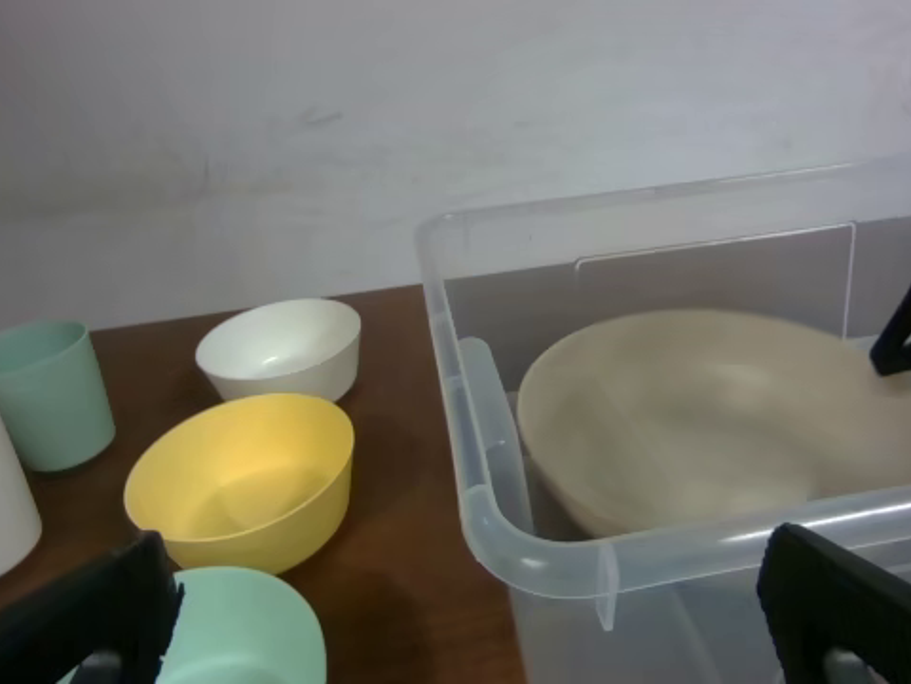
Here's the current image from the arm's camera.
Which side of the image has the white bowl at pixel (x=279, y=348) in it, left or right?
left

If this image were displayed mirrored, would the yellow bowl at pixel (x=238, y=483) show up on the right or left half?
right

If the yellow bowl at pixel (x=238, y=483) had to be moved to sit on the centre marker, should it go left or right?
right

